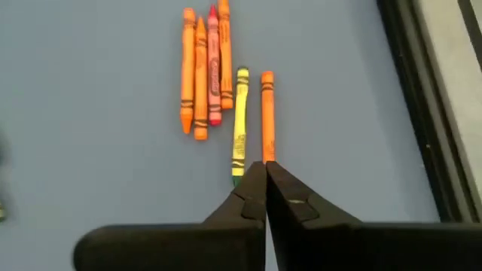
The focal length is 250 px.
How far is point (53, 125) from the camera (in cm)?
16.9
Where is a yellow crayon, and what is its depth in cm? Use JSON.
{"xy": [243, 72], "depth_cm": 18.3}
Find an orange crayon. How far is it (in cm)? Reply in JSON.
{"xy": [201, 41], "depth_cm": 18.1}
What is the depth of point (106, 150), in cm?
17.1
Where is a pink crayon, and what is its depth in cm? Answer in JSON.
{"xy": [213, 22], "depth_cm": 18.2}
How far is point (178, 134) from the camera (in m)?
0.177
